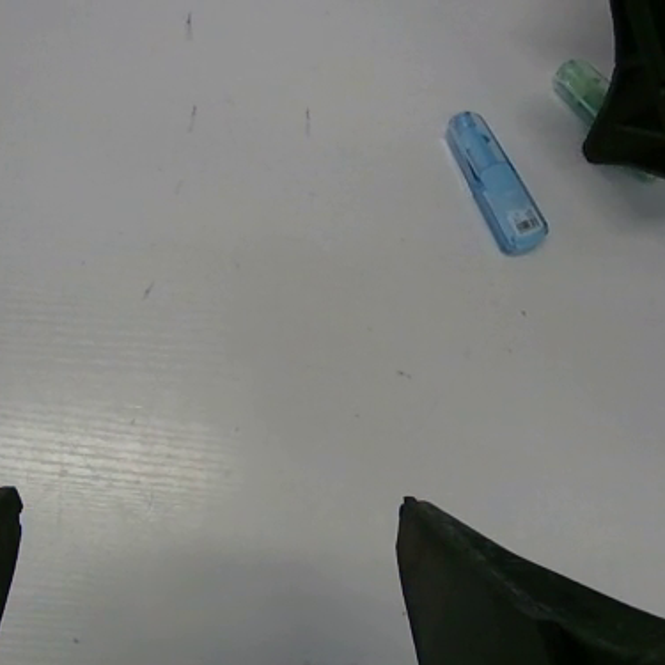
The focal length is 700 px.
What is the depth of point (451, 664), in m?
0.111
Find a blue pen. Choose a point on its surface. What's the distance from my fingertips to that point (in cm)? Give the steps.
Where the fingertips would meet: pixel (203, 510), depth ~ 14.9 cm
Blue pen: pixel (513, 217), depth ~ 37.4 cm
Forward = object depth - fingertip depth = 37.4 - 14.9 = 22.5 cm
Right of the fingertips ~ 15.8 cm
Down from the fingertips ~ -13.3 cm
Straight-line distance = sqrt(forward**2 + right**2 + down**2) = sqrt(22.5**2 + 15.8**2 + (-13.3)**2) = 30.5 cm
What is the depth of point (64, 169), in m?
0.374
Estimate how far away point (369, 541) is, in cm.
35.9
